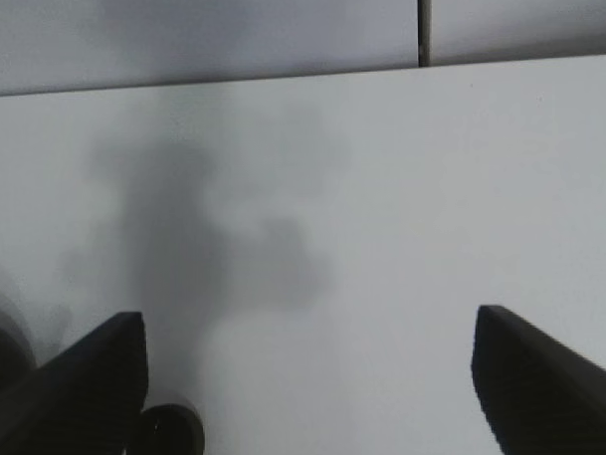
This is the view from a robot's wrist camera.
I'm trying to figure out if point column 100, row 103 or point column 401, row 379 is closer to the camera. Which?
Point column 401, row 379.
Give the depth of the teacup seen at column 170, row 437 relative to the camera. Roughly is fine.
347 mm.
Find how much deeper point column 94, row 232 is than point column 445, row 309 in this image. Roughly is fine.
58 mm.
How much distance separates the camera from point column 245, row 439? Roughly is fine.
344 mm.
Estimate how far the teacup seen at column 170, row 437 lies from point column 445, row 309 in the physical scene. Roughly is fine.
206 mm.
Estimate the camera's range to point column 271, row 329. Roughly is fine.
355 mm.
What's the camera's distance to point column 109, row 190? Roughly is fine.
405 mm.
